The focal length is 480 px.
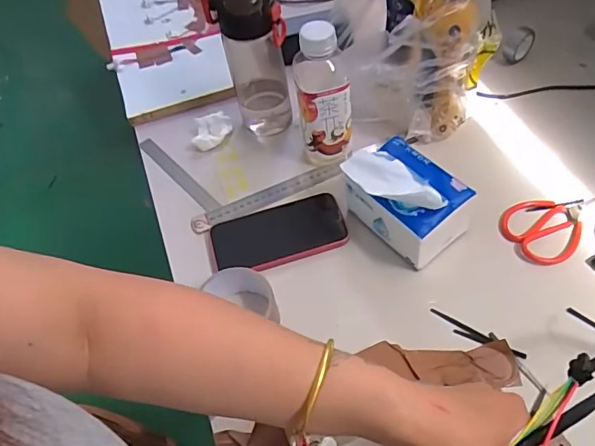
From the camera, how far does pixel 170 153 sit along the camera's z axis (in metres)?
0.70

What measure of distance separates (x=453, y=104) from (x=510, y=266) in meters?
0.23

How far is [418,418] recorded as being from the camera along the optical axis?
0.924ft

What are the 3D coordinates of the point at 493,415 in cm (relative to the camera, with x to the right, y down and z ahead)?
(12.5, 12.3, 29.5)

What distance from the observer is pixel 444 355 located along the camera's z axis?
45.2cm

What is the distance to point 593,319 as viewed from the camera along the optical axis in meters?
0.49

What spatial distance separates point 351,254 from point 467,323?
0.506 feet

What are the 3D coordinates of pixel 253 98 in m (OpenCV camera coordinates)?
(-0.061, -0.177, 0.698)

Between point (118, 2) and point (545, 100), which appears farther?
point (118, 2)

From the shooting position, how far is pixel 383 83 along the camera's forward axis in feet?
2.05

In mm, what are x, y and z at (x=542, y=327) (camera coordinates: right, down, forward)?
(261, 112, 490)

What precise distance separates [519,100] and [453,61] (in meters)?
0.21

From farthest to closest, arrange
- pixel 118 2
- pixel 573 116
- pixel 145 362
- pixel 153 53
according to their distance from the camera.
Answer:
pixel 118 2
pixel 153 53
pixel 573 116
pixel 145 362

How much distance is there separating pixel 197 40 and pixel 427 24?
0.43m

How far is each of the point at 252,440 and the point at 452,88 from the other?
0.46 meters

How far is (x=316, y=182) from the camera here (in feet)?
2.12

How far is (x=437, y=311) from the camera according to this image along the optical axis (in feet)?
1.69

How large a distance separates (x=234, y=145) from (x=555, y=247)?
0.44 m

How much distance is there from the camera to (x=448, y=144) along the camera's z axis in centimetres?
65.3

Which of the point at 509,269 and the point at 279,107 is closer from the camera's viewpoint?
the point at 509,269

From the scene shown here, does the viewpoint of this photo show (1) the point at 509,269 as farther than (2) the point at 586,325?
Yes

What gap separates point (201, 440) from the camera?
462 mm

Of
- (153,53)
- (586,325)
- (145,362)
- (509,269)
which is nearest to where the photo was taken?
(145,362)
